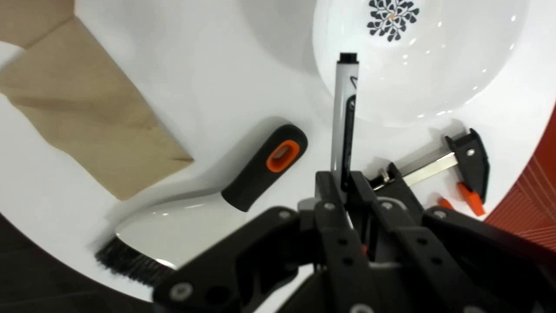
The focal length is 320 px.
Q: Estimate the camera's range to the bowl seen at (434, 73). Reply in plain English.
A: In camera coordinates, the bowl seen at (434, 73) has a depth of 286 mm.
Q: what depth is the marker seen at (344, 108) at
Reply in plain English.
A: By my estimate, the marker seen at (344, 108) is 155 mm from the camera.
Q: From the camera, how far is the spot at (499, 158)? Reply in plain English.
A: Measured from the camera, the spot at (499, 158) is 366 mm away.
